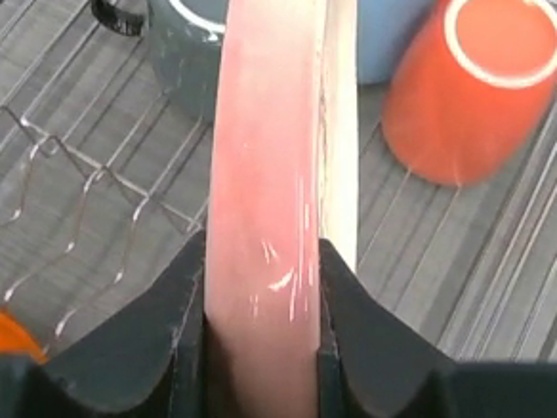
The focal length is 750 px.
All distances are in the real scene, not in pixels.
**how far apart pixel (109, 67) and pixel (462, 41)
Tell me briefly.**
I'd say 22.7 centimeters.

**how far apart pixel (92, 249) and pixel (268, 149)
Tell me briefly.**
I'd say 34.7 centimeters.

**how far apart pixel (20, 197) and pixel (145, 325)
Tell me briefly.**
I'd say 36.9 centimeters.

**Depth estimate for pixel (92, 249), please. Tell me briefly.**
It's 43.1 centimeters away.

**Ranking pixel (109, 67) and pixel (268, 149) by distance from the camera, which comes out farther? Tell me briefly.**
Pixel (109, 67) is deeper.

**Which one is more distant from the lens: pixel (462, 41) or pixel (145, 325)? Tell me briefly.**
Pixel (462, 41), I'd say.

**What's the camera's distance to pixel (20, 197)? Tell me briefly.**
Close to 43.7 centimeters.

